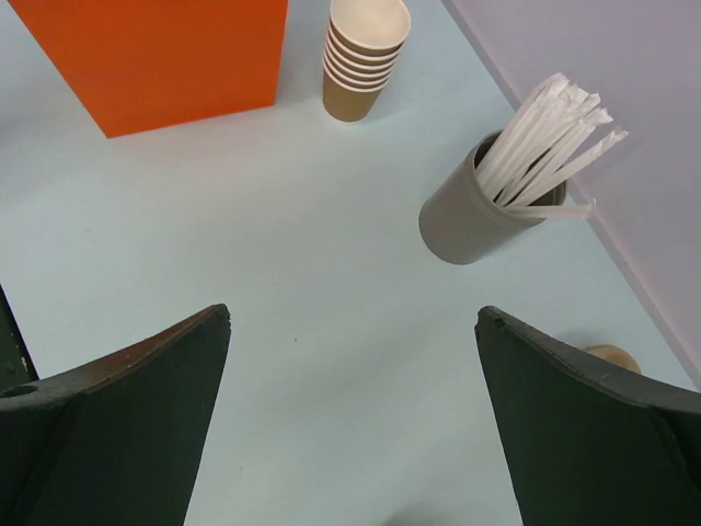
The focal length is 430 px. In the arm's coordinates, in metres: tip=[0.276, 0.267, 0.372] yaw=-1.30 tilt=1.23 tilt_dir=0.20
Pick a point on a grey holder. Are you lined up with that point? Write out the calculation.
Grey holder: pixel (463, 227)
Going straight down, the gripper lands at: (290, 383)
Error right in the image ~ 0.176 m
Error up in the image ~ 0.163 m
Image right, in the arm's axes = (cos(yaw), sin(yaw)) = (cos(-1.30), sin(-1.30)) = (0.267, -0.964)
Image up, in the arm's axes = (-sin(yaw), cos(yaw)) = (0.964, 0.267)
Move = error right * image right + error up * image up = 0.176 * (0.267, -0.964) + 0.163 * (0.964, 0.267) = (0.204, -0.126) m
Target = tip + move = (0.276, 0.267) + (0.204, -0.126) = (0.480, 0.141) m
Distance to move = sqrt(0.204**2 + (-0.126)**2) = 0.240 m
Lined up (within 0.02 m)? 0.240 >= 0.02, so no
